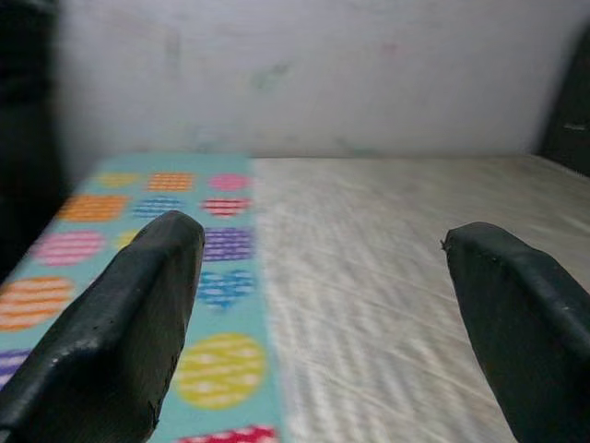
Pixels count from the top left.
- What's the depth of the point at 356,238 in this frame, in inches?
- about 35.1 inches
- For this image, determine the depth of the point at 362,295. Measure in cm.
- about 71.0 centimeters
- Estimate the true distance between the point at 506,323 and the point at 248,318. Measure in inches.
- about 23.7 inches
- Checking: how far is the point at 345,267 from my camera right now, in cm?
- about 78.8 centimeters
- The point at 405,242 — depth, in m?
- about 0.889 meters
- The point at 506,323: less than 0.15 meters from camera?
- yes
